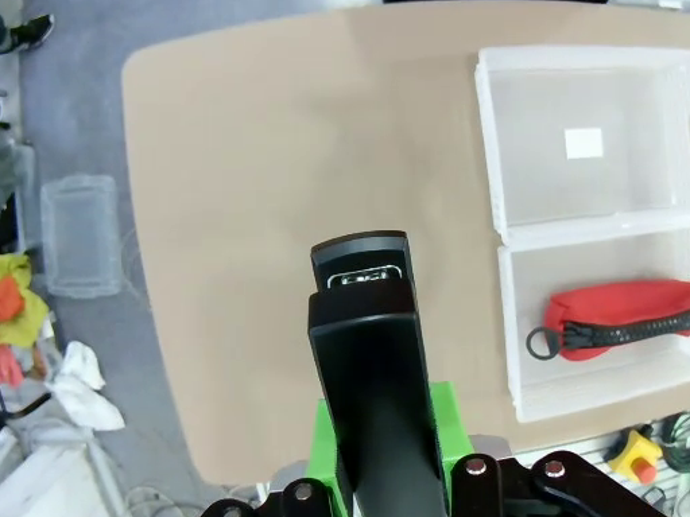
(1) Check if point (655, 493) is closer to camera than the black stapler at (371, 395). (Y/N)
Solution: N
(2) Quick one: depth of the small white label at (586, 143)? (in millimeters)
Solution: 574 mm
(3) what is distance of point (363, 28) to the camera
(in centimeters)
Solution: 52 cm
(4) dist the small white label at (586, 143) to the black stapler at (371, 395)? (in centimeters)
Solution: 58 cm
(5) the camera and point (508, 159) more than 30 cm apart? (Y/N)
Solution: Y
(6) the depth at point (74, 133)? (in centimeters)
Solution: 126 cm
